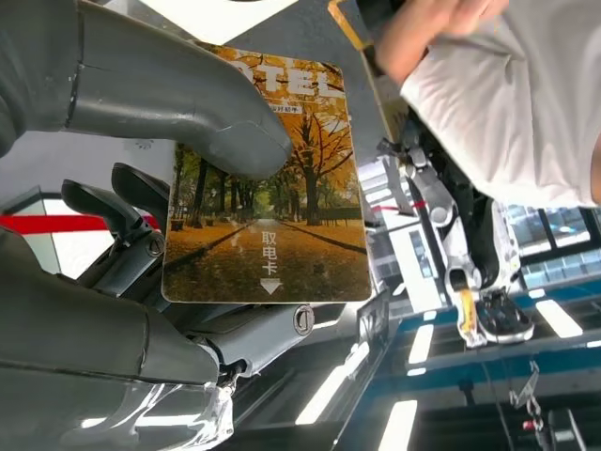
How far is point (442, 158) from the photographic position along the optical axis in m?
1.880

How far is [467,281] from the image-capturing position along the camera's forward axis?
179.8 cm

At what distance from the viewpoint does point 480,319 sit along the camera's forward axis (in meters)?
2.004

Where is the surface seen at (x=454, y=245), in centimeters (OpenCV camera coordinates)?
(66.3, 8.8, 178.8)

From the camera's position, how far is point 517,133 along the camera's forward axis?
28.11 inches

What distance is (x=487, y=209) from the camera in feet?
6.221

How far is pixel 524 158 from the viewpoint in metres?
0.721

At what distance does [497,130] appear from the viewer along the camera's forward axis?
2.378ft

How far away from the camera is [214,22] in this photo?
508mm

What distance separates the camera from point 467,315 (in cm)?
198.9

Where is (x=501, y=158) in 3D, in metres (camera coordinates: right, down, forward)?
(0.354, -0.118, 0.736)

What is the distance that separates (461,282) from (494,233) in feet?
0.913

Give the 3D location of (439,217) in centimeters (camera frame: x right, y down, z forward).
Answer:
(60.0, -3.4, 179.3)
